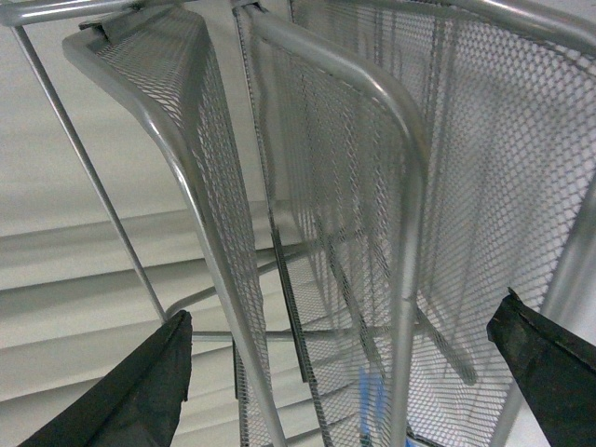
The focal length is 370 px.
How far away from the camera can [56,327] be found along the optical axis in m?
0.468

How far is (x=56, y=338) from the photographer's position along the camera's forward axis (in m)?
0.477

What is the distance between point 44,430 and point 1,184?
1.384ft

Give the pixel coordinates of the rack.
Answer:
(307, 186)

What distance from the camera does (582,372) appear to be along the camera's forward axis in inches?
2.86

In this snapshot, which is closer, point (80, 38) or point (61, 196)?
point (80, 38)

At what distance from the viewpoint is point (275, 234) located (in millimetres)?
441

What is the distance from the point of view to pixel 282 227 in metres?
0.447

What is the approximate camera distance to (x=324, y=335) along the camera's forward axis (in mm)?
311

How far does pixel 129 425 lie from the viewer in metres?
0.069

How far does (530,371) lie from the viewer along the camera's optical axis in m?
0.086

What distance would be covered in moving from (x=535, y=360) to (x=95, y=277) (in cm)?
49.5

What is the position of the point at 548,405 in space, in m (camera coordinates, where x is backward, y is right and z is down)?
(-0.082, 0.056, 0.040)

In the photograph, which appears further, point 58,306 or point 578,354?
point 58,306

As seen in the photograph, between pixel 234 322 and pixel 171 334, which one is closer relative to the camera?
pixel 171 334

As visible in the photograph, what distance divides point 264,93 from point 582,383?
35.8 centimetres

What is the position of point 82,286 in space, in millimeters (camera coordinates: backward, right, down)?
(-464, -272, 74)

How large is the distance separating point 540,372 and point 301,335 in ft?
0.805
